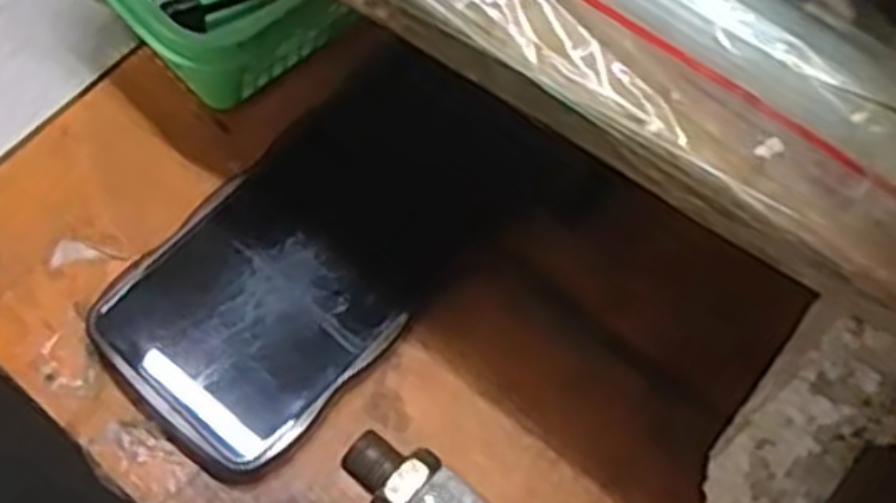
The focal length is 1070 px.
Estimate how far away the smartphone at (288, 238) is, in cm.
36.5
